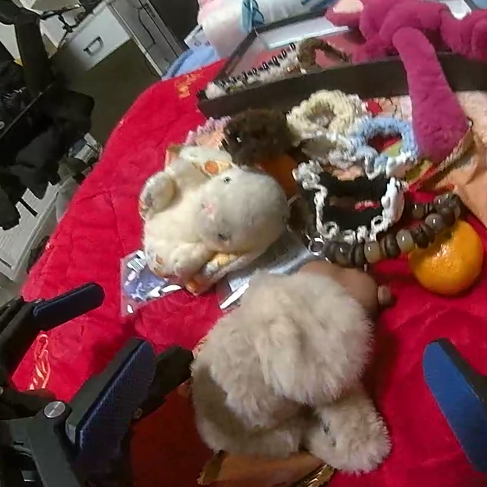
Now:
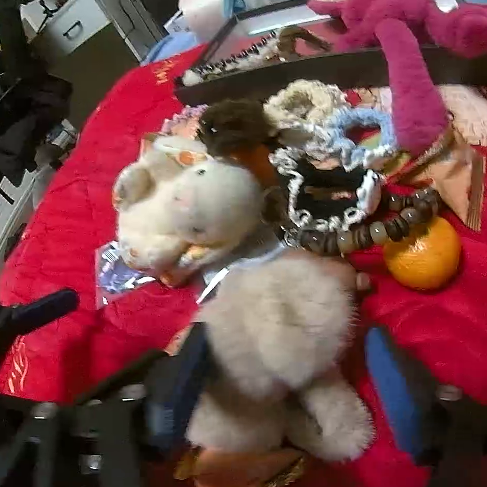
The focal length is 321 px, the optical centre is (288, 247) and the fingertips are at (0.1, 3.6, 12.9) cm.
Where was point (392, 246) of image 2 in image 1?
[417, 253]
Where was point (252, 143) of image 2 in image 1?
[276, 152]
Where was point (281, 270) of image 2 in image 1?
[304, 280]
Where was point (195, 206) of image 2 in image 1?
[221, 213]
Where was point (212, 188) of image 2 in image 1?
[237, 196]
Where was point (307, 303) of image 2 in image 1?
[328, 314]
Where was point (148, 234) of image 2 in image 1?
[173, 242]
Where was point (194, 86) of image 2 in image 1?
[217, 98]
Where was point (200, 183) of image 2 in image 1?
[226, 191]
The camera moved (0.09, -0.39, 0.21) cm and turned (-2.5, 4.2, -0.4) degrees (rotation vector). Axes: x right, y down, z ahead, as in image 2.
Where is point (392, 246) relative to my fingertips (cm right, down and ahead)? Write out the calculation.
Same point in image 1: (417, 253)
Lens distortion: small
With the camera's turn undone = (417, 253) rotated by (2.5, -4.2, 0.4) degrees = (390, 240)
Disparity in y = 240 - 246 = -6 px, too small to triangulate
Depth by eye: about 14.9 cm
Right of the camera: about 5.0 cm
Down from the camera: about 0.0 cm
From the fingertips = (right, down, depth) - fingertips = (5.0, 0.0, 14.9) - (0.1, 3.6, 12.9) = (4.9, -3.6, 2.0) cm
Would the fingertips close on that exact spot? no
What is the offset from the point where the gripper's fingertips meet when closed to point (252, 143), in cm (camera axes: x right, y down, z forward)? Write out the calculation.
Same point in image 1: (276, 152)
Lens distortion: small
With the camera's turn undone = (276, 152) rotated by (2.5, -4.2, 0.4) degrees = (253, 136)
Disparity in y = 136 - 143 = -7 px, too small to triangulate
Depth by eye: about 18.4 cm
Right of the camera: about -2.2 cm
Down from the camera: about -6.2 cm
From the fingertips = (right, down, depth) - fingertips = (-2.2, -6.2, 18.4) - (0.1, 3.6, 12.9) = (-2.3, -9.8, 5.5) cm
Would the fingertips close on that exact spot? no
